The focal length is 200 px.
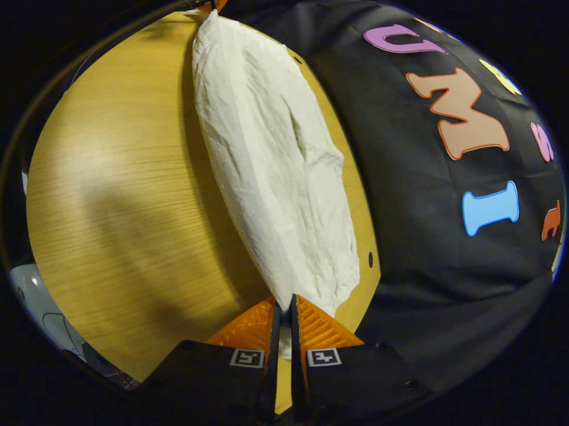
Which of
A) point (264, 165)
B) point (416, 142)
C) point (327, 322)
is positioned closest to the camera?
point (327, 322)

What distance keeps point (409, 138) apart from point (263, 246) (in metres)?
0.680

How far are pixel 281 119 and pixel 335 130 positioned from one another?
16.10 inches

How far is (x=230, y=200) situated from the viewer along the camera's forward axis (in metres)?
0.126

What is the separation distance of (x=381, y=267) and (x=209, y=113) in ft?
2.641

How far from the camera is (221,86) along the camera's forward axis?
11.6 cm

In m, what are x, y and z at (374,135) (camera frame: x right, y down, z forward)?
(0.326, -0.324, 0.586)

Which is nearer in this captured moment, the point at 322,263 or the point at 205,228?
the point at 205,228

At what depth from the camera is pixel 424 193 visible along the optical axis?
51.1 centimetres

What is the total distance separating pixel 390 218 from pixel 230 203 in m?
0.651

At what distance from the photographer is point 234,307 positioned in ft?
0.432

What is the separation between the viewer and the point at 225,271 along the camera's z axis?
0.138m

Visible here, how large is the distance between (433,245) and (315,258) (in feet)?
1.891

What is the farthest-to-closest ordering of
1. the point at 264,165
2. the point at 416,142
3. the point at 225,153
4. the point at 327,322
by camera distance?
1. the point at 416,142
2. the point at 264,165
3. the point at 225,153
4. the point at 327,322

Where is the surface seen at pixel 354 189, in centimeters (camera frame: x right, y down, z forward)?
(20.9, -8.2, 54.0)

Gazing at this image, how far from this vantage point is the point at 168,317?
0.092 metres

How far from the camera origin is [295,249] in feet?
0.698

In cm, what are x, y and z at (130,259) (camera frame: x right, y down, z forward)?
(-9.4, 3.1, 8.5)

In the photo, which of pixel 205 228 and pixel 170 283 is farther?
pixel 205 228

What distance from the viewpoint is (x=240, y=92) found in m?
0.211

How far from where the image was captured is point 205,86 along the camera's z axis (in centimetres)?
11.0

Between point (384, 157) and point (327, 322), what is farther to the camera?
point (384, 157)

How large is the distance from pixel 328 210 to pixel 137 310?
0.297 meters
